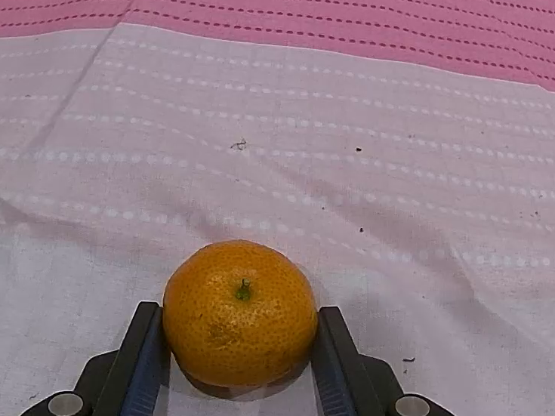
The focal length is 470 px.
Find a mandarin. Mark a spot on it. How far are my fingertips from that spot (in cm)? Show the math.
Where the fingertips would meet: pixel (237, 327), depth ≈ 12.9 cm
Mandarin: pixel (239, 312), depth ≈ 10.0 cm
Ahead = object depth − fingertip depth = 10.0 − 12.9 = -2.9 cm
Right of the fingertips ≈ 0.0 cm
Down from the fingertips ≈ -1.2 cm
Distance = √(ahead² + right² + down²) = √((-2.9)² + 0.0² + (-1.2)²) = 3.1 cm
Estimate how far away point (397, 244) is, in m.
0.14
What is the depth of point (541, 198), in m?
0.16
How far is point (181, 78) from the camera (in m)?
0.20
